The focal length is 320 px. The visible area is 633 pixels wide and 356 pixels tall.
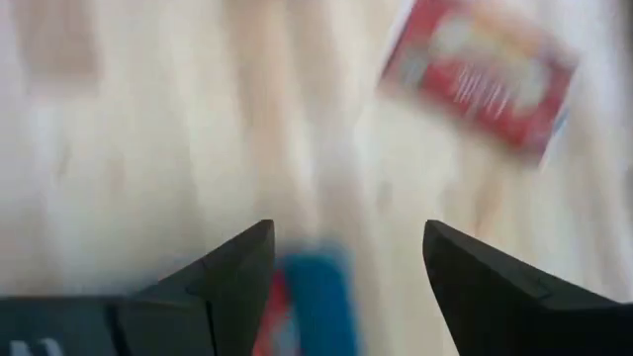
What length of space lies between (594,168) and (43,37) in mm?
493

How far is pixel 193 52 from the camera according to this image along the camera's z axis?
244 millimetres

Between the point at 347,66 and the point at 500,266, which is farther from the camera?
the point at 347,66

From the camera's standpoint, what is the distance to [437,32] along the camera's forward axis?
291 millimetres

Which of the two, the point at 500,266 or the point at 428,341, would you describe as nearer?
the point at 500,266

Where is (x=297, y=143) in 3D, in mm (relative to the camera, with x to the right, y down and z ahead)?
(-16, -29, 260)

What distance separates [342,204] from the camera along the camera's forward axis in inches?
10.45

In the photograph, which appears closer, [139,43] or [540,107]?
[139,43]

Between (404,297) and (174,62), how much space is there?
0.863ft

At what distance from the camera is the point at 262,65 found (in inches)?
10.07

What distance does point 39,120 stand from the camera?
0.218m

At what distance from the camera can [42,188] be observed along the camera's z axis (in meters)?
0.215

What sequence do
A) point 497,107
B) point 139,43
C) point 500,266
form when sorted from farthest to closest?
point 497,107, point 139,43, point 500,266

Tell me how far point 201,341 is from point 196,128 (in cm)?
20.9

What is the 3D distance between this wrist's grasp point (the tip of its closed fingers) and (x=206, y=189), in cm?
16.2

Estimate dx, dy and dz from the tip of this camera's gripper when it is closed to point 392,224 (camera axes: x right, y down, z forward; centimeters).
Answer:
(5.4, 2.0, 16.5)

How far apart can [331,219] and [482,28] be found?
23.0 cm

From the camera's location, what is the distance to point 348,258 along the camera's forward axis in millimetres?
262

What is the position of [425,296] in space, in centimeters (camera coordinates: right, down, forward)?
(9.4, 10.1, 27.7)

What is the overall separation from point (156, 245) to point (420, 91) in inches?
9.81

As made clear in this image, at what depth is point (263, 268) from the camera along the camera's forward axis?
0.091m

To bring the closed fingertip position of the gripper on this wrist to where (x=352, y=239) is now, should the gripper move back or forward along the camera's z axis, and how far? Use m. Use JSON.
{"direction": "forward", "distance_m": 0.156}

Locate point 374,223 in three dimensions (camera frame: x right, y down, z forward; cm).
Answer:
(4.9, 3.8, 27.1)

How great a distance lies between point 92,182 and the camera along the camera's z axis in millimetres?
223

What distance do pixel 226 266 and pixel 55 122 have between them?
0.227 meters

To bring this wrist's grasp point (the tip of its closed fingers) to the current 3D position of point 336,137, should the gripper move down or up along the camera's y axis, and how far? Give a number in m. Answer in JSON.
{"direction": "up", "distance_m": 0.053}

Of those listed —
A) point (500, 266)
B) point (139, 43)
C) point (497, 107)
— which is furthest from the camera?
point (497, 107)
